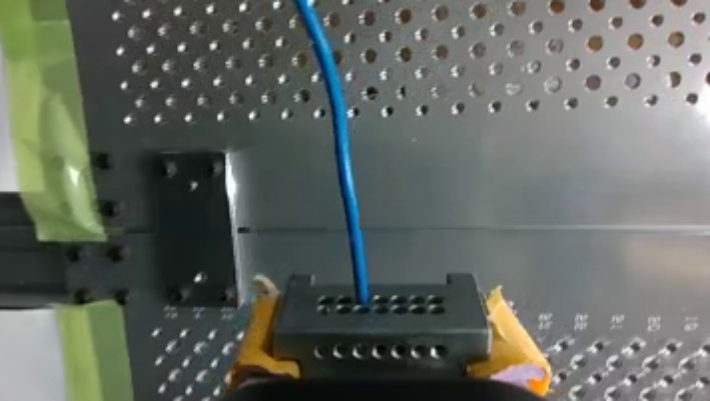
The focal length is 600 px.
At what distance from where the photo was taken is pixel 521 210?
342mm

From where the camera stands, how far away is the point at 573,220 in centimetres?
33.7

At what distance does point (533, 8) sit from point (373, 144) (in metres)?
0.11

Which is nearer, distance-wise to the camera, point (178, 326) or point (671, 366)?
point (671, 366)

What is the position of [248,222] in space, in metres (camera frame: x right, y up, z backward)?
(-0.067, -0.014, -0.376)

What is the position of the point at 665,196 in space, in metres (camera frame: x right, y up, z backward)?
(0.169, 0.002, -0.325)

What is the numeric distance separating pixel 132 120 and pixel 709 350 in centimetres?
36.7

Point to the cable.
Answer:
(338, 124)

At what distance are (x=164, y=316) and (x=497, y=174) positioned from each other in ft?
0.77

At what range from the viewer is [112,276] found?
15.82 inches

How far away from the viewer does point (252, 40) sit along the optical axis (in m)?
0.35

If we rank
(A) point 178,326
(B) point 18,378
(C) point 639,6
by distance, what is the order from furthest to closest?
(B) point 18,378, (A) point 178,326, (C) point 639,6

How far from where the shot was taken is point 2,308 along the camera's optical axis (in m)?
0.43

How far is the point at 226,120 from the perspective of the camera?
1.201ft

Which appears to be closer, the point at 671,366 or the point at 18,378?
the point at 671,366

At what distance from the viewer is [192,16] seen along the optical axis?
35.8cm

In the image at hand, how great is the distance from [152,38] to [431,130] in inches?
6.85

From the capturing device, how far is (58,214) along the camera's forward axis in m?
0.40
